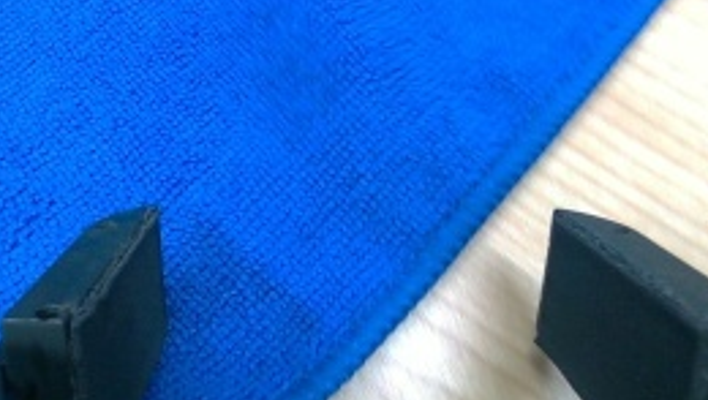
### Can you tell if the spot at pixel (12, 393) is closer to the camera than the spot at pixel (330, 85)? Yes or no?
Yes.

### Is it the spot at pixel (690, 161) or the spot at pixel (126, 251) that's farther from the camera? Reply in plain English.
The spot at pixel (690, 161), by depth.

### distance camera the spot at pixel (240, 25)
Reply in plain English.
I'd estimate 115mm.

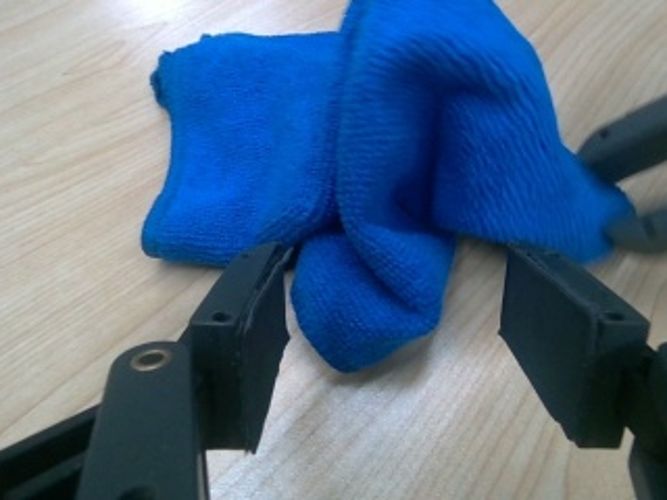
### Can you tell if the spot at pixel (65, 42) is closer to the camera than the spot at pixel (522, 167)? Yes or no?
No.

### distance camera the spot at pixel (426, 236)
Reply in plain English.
I'd estimate 136mm.

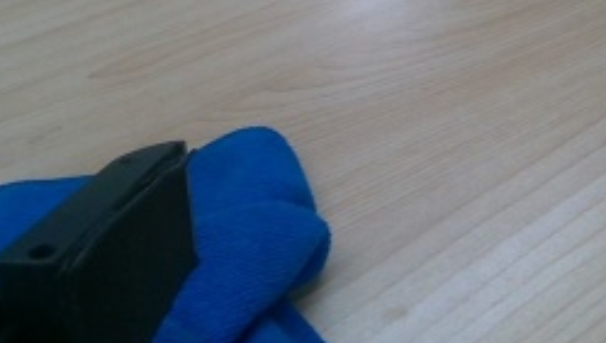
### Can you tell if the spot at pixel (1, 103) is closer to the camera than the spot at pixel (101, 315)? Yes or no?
No.

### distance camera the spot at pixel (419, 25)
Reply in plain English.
I'd estimate 280mm.

